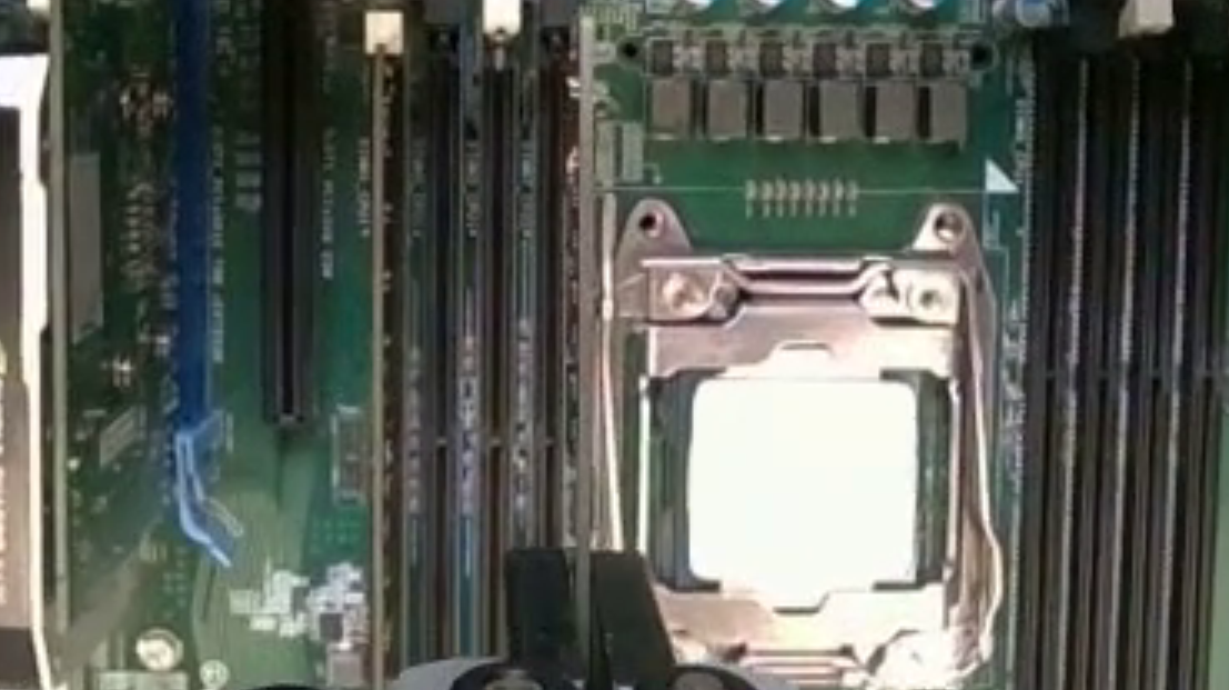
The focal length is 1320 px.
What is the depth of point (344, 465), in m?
0.25
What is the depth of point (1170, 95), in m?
0.24
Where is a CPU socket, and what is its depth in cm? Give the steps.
Location: (794, 405)
Edge pixels: (604, 446), (987, 446)
Size in the image = 987 − 604 = 383 px
True size ≈ 7.3 cm
Distance from the camera = focal length × true size ÷ size in the image = 1320 × 7.3 ÷ 383 = 25.2 cm
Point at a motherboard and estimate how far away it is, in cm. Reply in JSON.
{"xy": [807, 221], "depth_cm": 24.7}
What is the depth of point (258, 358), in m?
0.25
